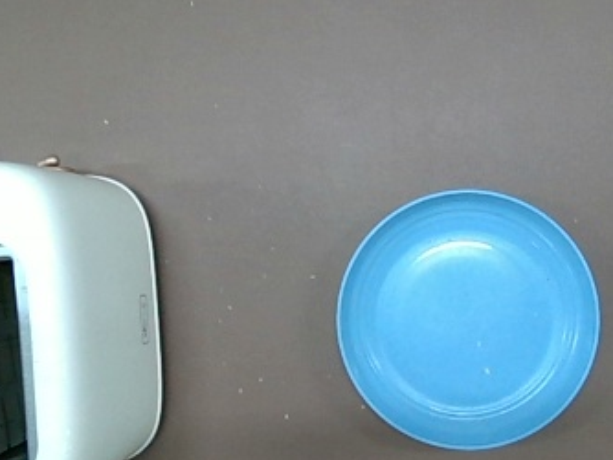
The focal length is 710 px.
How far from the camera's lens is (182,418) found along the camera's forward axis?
1.925 ft

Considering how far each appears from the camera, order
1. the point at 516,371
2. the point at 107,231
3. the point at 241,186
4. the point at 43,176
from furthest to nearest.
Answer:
the point at 241,186 > the point at 516,371 > the point at 107,231 > the point at 43,176

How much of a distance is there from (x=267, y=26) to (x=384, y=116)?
121mm

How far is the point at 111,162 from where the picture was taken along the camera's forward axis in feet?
1.975

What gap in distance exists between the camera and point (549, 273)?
536 mm

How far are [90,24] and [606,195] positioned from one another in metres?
0.442

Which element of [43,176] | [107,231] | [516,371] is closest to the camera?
[43,176]

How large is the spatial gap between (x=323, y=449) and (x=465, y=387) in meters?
0.125

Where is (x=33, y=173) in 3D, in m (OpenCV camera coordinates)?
(-0.170, -0.035, 0.456)

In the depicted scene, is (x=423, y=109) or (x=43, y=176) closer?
(x=43, y=176)

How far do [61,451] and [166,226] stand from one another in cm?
21.4

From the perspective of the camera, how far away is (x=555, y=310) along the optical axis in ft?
1.755

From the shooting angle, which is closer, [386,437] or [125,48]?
[386,437]

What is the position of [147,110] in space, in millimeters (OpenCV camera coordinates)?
(-130, -98, 599)

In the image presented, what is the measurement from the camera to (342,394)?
0.569 meters

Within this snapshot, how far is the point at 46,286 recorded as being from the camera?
0.438 metres

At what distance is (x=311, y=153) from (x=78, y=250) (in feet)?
0.671

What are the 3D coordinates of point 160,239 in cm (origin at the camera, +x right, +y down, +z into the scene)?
(-11.9, 0.8, 59.4)

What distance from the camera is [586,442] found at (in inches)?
21.24

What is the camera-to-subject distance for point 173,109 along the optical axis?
23.45 inches

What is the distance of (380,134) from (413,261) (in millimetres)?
105

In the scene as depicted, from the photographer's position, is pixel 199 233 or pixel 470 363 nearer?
pixel 470 363

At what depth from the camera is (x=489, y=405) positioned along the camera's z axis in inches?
21.32
